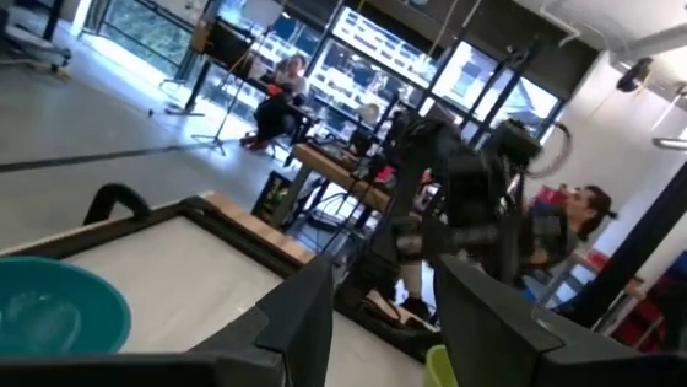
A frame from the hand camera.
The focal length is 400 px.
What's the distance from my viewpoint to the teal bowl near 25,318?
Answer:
About 37.8 centimetres
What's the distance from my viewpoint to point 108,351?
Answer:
About 35.0 centimetres
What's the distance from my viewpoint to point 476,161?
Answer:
About 43.1 centimetres
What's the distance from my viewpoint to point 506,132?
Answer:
About 47.0 centimetres
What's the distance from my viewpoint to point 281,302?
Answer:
About 7.5 centimetres
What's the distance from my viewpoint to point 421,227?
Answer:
About 45.8 centimetres
